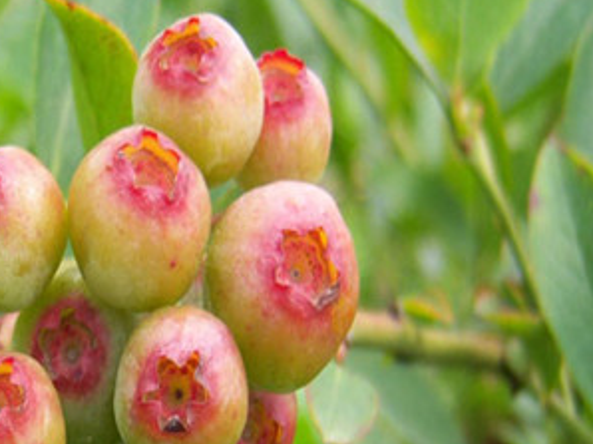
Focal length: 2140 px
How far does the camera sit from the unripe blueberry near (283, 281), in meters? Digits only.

0.124

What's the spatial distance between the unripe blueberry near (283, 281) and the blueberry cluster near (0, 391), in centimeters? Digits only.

1.8

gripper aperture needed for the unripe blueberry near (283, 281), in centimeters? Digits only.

0.9

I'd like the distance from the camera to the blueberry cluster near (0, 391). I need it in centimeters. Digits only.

12.1

